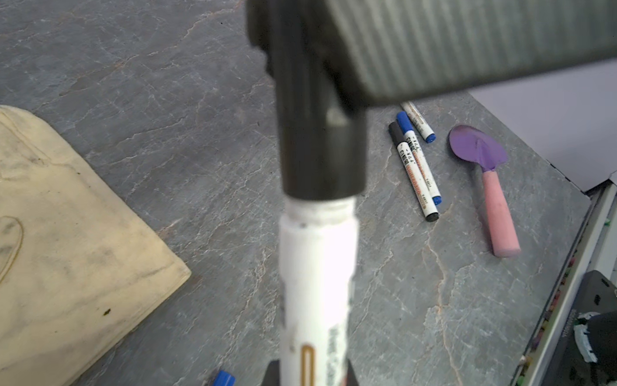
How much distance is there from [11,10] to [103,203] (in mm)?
272

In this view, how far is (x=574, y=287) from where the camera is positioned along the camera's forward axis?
0.35 metres

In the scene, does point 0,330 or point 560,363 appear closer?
point 0,330

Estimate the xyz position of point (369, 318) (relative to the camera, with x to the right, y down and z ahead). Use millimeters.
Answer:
(55, 107, 264)

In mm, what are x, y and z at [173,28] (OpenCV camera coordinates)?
(-178, -201, 395)

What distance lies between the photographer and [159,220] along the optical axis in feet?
0.85

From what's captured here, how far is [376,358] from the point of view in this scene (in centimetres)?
24.7

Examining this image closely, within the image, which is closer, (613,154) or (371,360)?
(371,360)

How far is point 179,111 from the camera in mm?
328

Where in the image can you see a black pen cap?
[324, 147]

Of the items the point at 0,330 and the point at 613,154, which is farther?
the point at 613,154

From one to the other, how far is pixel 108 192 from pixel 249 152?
137mm

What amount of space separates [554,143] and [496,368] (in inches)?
15.91

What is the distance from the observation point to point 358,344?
9.82 inches

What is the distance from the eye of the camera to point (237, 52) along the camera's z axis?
0.41m

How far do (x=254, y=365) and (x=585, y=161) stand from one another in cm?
59.7

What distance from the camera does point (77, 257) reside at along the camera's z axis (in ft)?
0.72

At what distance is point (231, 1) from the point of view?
0.47 metres

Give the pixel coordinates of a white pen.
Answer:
(316,297)
